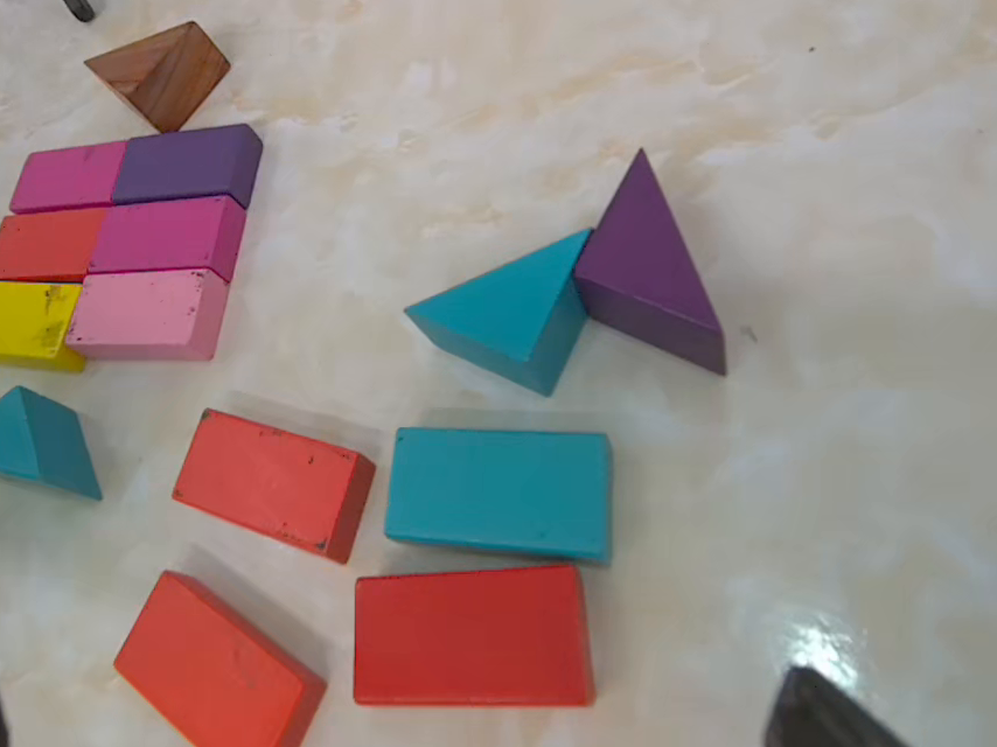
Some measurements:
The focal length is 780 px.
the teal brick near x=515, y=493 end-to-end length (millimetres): 61
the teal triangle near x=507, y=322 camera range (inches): 8.5
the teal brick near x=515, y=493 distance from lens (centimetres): 21.0
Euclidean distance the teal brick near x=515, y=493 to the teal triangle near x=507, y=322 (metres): 0.043
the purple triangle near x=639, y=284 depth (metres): 0.207
